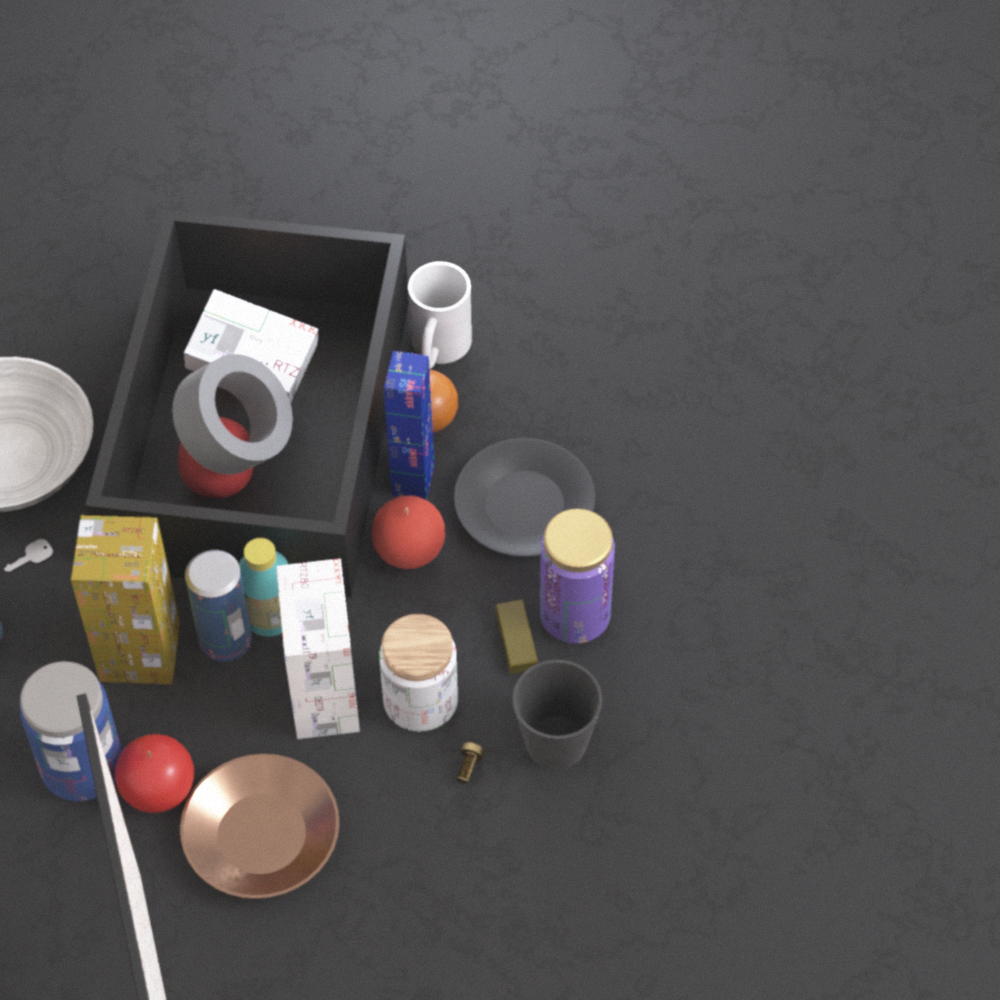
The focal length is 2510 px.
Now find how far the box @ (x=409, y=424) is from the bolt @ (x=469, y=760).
Looks like 1.1 ft.
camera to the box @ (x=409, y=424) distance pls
Roughly 8.2 ft from the viewpoint.
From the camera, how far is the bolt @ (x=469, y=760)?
About 8.0 ft from the camera.
